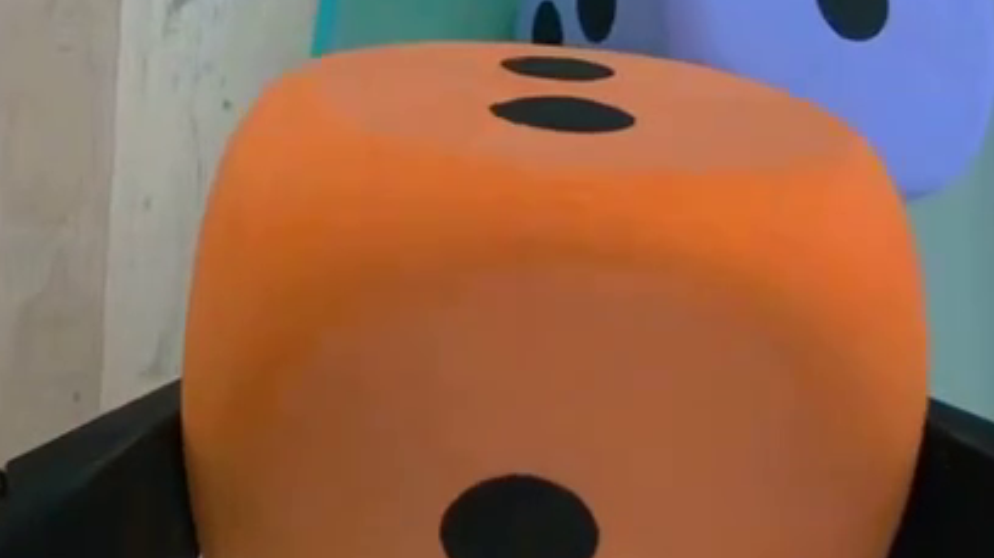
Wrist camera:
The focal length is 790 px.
The gripper-frame vertical offset from the gripper line to the lavender die seen at (780, 6) comes out to 5.0 cm up.
For alignment with the lavender die seen at (780, 6), the direction of travel is right.
